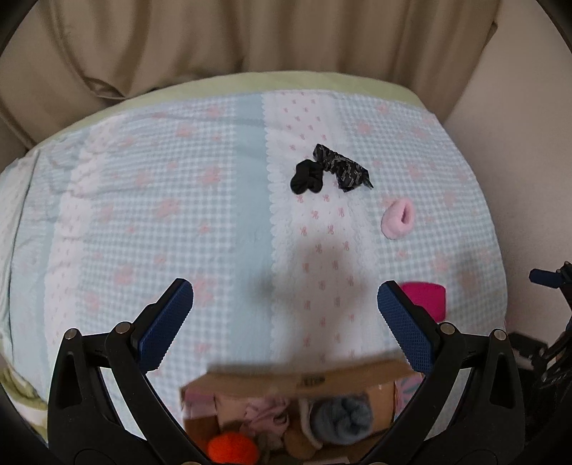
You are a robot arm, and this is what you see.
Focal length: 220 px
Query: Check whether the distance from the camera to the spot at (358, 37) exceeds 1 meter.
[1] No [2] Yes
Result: [1]
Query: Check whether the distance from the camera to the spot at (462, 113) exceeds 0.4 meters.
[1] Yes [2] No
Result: [1]
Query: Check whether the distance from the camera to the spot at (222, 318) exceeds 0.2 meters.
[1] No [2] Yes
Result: [2]
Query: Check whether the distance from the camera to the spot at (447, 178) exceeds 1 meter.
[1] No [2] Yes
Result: [1]
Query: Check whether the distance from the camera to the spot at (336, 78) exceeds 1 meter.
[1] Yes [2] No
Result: [2]
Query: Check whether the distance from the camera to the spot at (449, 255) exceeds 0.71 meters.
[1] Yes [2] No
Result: [2]
